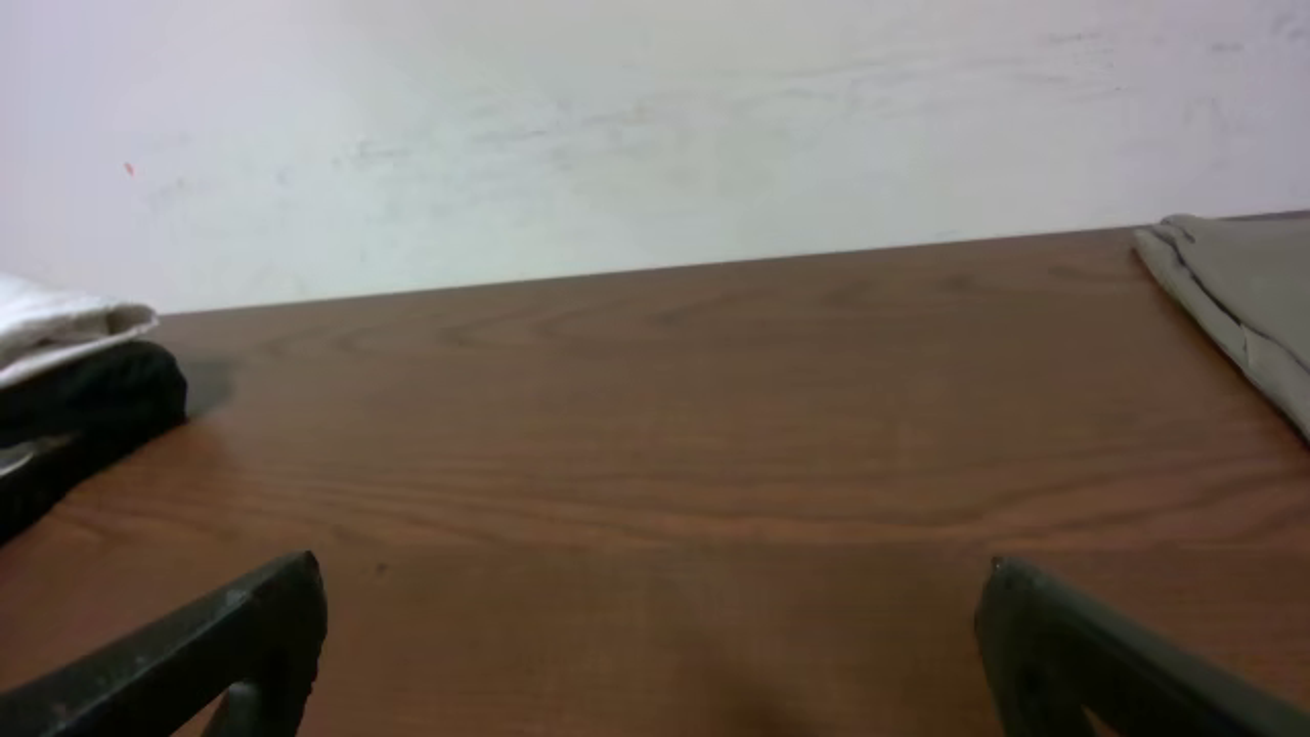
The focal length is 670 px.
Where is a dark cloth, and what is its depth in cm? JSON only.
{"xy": [103, 402], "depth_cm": 48.1}
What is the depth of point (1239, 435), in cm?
32.4
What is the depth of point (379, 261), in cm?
68.2
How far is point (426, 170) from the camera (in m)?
0.619
